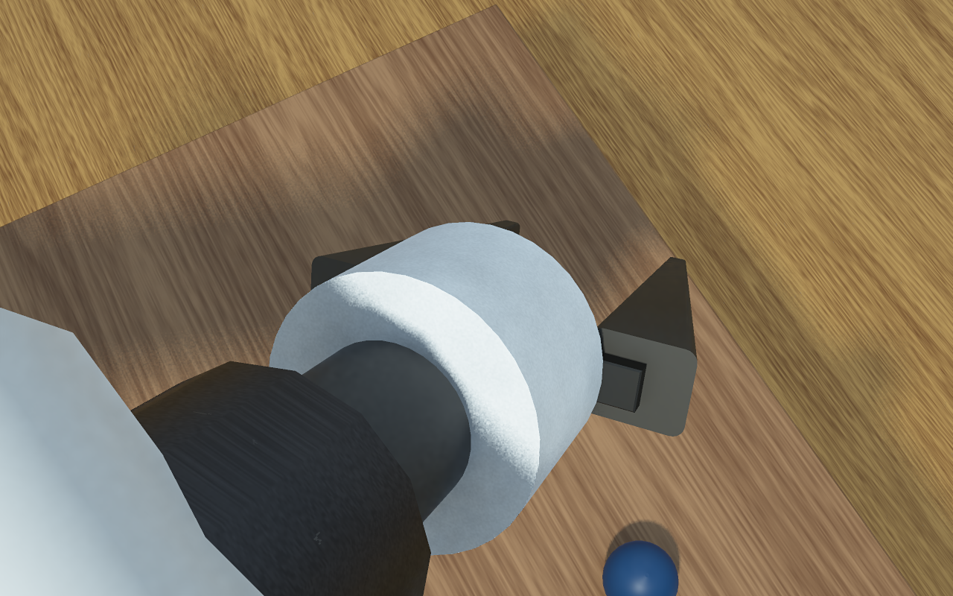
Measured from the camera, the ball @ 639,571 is 0.48 m away.
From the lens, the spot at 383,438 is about 0.19 m away.
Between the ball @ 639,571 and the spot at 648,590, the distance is 0.01 m.
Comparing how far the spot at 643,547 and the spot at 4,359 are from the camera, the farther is the spot at 643,547.
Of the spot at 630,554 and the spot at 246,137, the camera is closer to the spot at 630,554.
